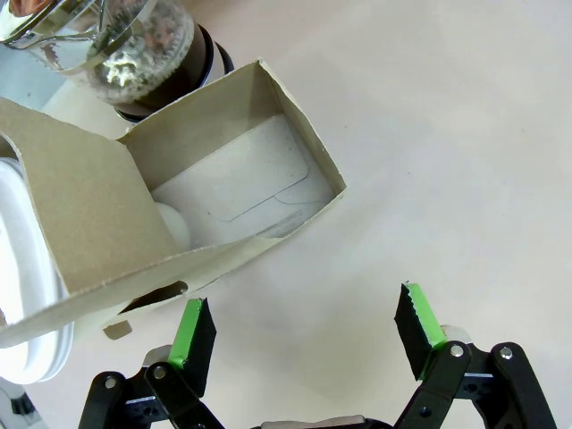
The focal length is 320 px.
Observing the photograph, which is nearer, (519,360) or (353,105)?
(519,360)

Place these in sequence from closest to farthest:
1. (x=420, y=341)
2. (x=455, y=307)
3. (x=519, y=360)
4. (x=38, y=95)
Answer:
1. (x=519, y=360)
2. (x=420, y=341)
3. (x=455, y=307)
4. (x=38, y=95)

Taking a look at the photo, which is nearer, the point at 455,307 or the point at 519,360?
the point at 519,360

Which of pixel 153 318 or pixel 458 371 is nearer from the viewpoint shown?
pixel 458 371

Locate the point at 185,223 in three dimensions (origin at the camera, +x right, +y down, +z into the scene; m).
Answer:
(-0.081, 0.004, 0.252)

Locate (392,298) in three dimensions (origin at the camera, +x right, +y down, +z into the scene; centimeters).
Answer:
(7.9, 5.9, 22.7)

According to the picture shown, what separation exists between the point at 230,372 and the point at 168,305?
7.5cm

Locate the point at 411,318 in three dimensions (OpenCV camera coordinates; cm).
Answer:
(4.8, 3.8, 11.4)

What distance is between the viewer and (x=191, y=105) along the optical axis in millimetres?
183

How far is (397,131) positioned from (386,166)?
30 millimetres

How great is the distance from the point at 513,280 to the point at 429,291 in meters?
0.08

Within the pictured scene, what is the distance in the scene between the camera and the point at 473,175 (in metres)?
0.22

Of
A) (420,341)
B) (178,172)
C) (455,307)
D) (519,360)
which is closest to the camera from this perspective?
(519,360)

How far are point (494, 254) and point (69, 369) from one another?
0.42 m

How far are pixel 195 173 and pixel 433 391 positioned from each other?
0.23 m

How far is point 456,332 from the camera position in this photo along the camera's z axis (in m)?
0.10

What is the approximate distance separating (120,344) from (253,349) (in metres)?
0.13

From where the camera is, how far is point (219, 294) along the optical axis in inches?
9.67

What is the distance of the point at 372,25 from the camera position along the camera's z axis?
241 millimetres

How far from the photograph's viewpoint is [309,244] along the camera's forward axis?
0.782ft

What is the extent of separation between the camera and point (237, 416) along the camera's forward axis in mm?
238

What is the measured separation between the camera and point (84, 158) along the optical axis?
0.12 meters

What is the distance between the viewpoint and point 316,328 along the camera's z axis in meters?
0.23
